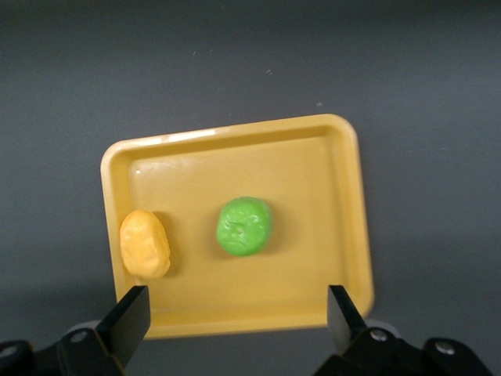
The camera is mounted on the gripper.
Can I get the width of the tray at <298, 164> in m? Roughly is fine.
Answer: 0.32
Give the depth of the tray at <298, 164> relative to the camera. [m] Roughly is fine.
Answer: 0.40
